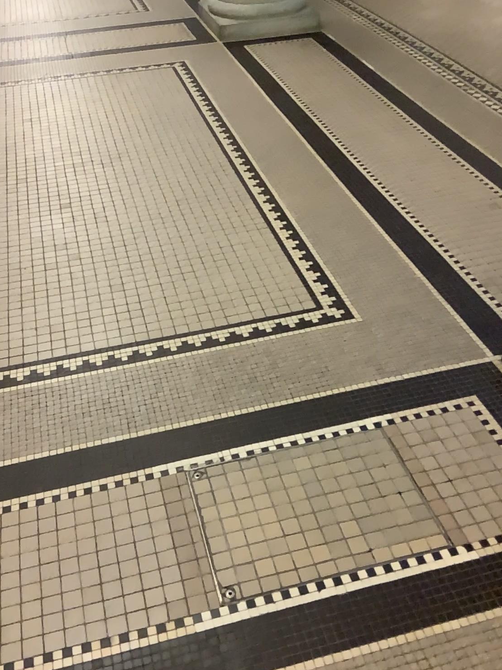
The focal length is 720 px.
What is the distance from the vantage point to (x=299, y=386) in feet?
6.97

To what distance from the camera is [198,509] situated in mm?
1788

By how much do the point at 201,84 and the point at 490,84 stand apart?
1662mm

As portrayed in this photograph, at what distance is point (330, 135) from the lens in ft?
11.7

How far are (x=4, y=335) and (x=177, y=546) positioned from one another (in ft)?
3.45

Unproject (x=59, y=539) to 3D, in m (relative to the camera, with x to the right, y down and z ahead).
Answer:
(-0.46, 0.49, 1.72)

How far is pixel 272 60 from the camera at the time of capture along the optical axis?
457 centimetres

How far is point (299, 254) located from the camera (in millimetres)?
2697

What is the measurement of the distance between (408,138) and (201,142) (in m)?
1.02

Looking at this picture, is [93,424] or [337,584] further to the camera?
[93,424]

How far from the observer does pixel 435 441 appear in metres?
1.94

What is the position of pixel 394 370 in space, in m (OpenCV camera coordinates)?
(0.43, 0.10, 2.17)

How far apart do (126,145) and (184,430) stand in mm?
2032

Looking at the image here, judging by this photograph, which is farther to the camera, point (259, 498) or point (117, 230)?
point (117, 230)

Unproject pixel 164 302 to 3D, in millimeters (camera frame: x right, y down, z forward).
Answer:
(-303, -115, 2499)

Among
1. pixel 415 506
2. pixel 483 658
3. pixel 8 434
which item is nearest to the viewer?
pixel 483 658

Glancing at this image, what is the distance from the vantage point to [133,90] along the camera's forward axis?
13.7 feet

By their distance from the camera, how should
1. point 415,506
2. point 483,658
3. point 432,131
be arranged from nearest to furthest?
point 483,658, point 415,506, point 432,131

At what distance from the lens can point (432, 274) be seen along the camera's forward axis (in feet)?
8.46

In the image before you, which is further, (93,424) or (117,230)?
(117,230)

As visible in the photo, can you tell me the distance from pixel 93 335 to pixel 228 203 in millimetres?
987

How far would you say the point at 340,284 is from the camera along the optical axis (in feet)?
8.32

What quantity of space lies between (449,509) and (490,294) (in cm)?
94
